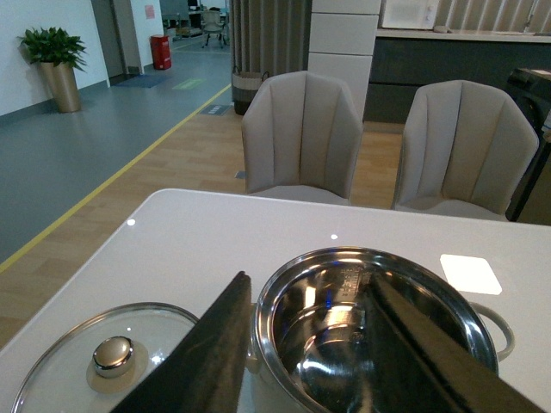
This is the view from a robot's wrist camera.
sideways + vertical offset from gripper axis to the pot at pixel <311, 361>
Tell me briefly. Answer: That's 1.5 inches right and 12.0 inches down.
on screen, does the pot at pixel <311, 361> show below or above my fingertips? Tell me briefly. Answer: In the image, the pot at pixel <311, 361> is below the fingertips.
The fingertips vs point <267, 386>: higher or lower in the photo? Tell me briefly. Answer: The fingertips are higher in the photo.
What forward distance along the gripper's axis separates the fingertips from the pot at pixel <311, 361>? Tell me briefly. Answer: Estimated 7.7 inches.
